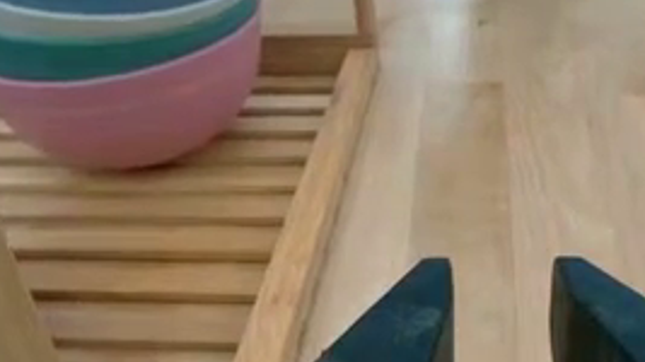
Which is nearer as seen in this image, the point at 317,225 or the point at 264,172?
the point at 317,225

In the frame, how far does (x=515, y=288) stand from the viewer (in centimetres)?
32.3

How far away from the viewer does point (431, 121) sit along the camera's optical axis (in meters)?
0.445

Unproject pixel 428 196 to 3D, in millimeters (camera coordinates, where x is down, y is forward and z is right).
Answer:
(8, 387, 54)

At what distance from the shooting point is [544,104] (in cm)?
44.4

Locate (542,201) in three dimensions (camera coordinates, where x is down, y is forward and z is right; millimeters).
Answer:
(10, 370, 107)

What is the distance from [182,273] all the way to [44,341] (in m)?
0.207

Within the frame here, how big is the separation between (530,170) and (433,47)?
0.538 ft

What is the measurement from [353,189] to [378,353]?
0.324 meters

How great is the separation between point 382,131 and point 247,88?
7.9 centimetres

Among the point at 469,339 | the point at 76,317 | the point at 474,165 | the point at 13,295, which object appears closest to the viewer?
the point at 13,295

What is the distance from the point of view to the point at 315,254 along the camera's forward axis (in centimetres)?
34.8

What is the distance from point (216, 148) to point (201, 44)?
80 mm

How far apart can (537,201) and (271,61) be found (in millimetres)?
217

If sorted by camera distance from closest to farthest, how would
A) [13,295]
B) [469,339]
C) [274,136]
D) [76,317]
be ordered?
[13,295], [469,339], [76,317], [274,136]

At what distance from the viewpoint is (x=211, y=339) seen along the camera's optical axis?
0.323 meters

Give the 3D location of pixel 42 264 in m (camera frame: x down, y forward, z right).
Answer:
(0.038, 0.379, -0.126)

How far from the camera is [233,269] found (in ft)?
1.168

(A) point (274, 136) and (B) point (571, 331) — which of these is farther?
(A) point (274, 136)

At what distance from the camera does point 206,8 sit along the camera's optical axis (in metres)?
0.371

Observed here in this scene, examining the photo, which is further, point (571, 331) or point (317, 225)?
point (317, 225)

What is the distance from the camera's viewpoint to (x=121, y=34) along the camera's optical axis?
0.356 metres

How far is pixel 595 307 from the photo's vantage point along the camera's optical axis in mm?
84
